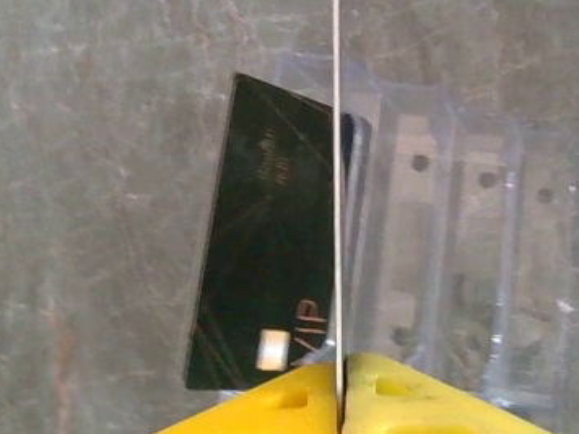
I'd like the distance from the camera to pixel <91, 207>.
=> 31.2 centimetres.
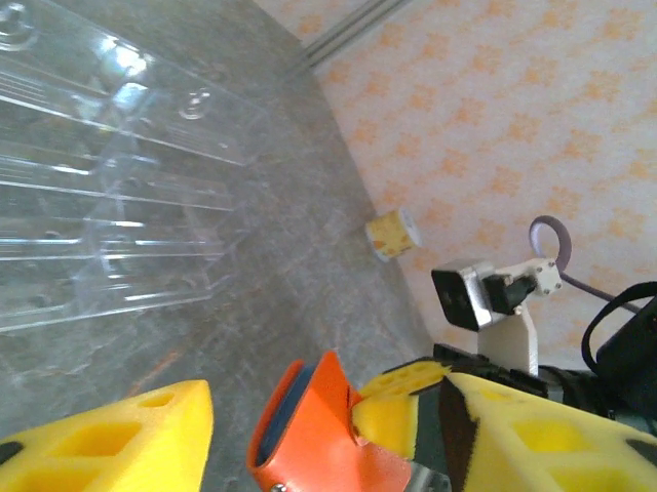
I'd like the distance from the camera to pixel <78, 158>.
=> 25.3 centimetres.
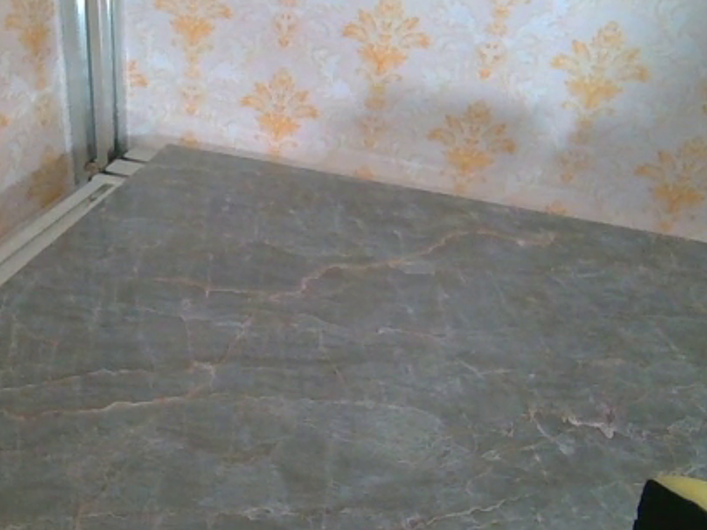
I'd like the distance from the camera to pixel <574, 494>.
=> 27.0 centimetres.
